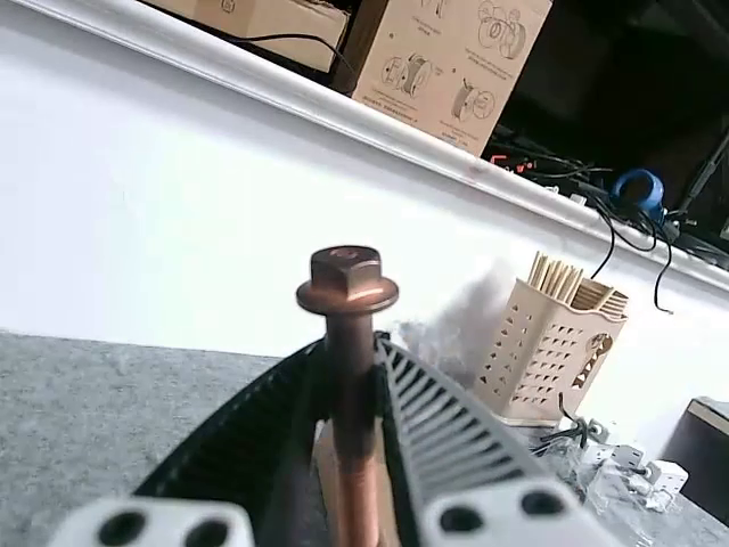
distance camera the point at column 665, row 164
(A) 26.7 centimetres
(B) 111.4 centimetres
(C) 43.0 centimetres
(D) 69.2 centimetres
(B) 111.4 centimetres
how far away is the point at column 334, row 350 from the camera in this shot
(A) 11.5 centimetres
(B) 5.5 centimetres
(A) 11.5 centimetres
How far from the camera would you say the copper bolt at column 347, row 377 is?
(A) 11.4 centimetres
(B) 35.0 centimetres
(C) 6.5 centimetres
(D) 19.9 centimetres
(A) 11.4 centimetres
